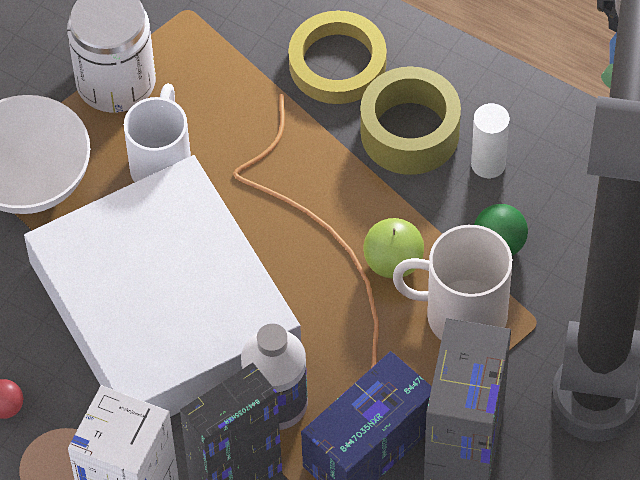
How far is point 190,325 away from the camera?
9.191 feet

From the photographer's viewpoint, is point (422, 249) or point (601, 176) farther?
point (422, 249)

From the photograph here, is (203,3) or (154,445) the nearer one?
(154,445)

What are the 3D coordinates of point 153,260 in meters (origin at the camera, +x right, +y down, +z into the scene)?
(-0.170, 0.021, 2.840)

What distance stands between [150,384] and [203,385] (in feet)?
0.19

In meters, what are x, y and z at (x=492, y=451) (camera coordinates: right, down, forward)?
(0.169, 0.207, 2.720)

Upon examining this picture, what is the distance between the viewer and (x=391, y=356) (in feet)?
9.04

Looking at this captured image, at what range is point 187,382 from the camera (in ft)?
9.10

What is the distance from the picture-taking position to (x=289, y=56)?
118.48 inches

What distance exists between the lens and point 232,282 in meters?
2.83

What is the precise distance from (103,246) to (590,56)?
4.621 ft

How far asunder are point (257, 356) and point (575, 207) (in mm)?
423

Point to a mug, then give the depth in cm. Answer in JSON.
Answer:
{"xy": [156, 134], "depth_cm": 296.4}

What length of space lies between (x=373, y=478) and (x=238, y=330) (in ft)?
0.66

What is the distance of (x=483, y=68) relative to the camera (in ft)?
9.93

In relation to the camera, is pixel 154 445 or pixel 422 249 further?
pixel 422 249

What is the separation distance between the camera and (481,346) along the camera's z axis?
8.753ft

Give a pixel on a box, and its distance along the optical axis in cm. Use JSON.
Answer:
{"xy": [234, 430], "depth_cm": 263.3}

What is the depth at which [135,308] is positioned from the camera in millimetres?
2812
